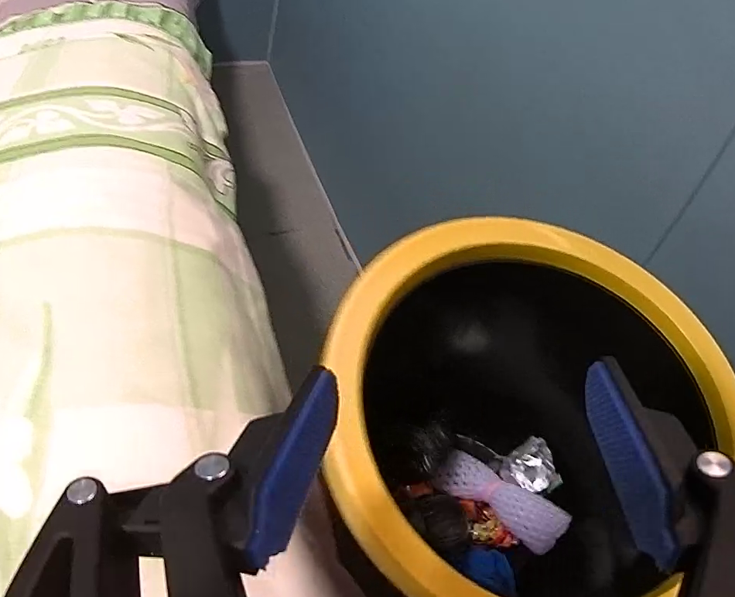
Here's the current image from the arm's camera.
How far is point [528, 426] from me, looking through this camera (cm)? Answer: Roughly 39.6 cm from the viewpoint.
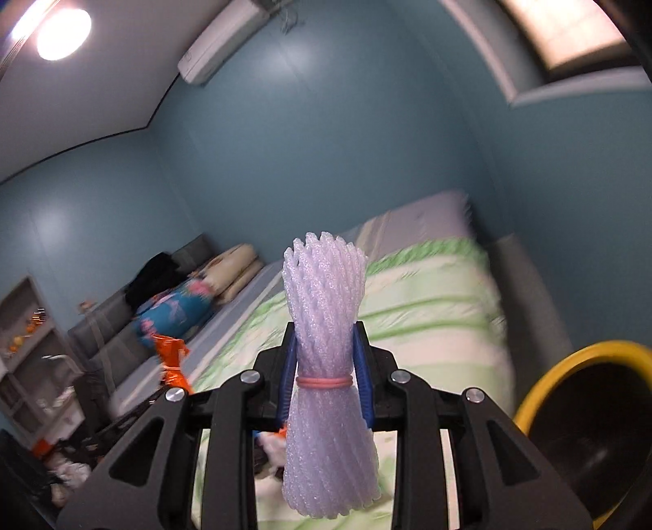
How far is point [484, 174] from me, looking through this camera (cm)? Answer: Roughly 127.4 cm from the viewpoint.
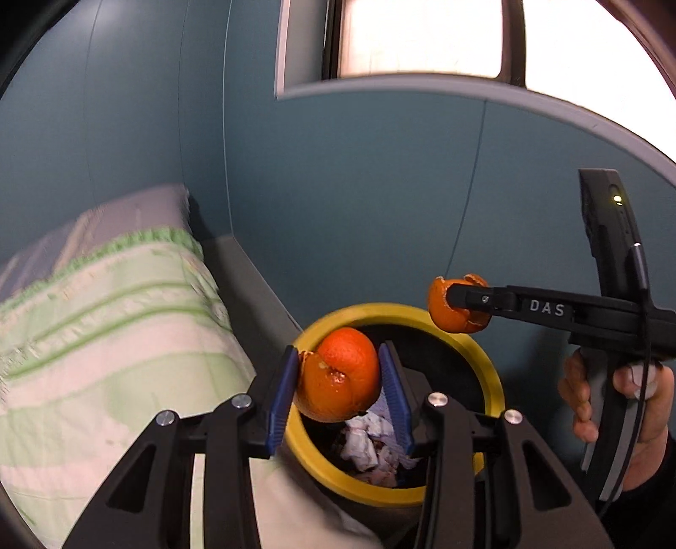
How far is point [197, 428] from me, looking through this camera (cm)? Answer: Roughly 6.7 cm from the viewpoint.
